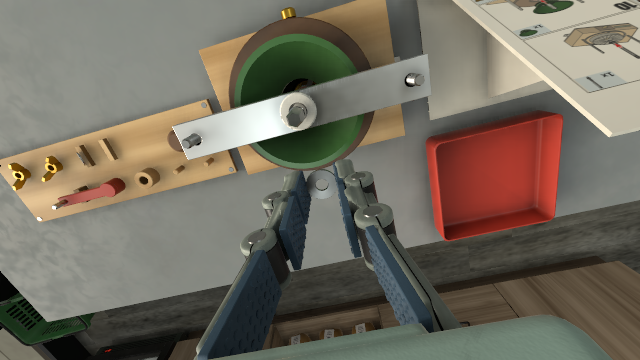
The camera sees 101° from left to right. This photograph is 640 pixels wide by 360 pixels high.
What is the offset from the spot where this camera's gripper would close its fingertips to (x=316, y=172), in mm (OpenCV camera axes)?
(-3, -14, 11)

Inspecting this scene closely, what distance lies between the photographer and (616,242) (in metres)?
1.425

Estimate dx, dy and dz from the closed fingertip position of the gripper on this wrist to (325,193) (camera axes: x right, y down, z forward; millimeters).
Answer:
(3, 1, 17)

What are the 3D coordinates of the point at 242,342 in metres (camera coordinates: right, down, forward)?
(-0.024, 0.051, 0.083)

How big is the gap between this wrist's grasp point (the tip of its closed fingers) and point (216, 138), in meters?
0.107

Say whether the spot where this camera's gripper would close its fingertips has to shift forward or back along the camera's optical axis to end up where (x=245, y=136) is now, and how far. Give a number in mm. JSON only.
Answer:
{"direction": "forward", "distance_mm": 47}

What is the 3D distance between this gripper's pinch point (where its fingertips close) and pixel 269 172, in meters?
0.275

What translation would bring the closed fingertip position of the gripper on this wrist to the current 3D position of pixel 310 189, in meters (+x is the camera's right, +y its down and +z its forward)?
(-0.008, -0.002, 0.016)

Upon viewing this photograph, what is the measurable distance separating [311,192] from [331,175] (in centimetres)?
1.9

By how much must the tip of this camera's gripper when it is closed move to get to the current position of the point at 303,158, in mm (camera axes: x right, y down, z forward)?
(-16, -29, 77)

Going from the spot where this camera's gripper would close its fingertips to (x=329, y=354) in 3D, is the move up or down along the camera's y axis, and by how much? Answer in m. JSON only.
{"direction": "down", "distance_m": 0.019}

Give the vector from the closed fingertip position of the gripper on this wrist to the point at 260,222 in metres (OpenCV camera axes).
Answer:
(-0.106, 0.066, 0.298)

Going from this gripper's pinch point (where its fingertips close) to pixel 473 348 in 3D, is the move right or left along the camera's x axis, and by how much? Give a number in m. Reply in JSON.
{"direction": "right", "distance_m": 0.021}

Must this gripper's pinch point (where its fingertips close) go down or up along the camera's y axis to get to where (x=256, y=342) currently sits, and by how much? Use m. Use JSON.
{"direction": "down", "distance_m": 0.046}

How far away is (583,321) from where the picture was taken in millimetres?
1120

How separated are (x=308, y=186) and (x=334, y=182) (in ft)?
0.060

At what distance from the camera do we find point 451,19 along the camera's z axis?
343mm

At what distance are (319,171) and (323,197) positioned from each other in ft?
0.065

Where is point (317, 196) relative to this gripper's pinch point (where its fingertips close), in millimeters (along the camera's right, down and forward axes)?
(-3, 3, 18)

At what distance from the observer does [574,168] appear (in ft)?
1.386
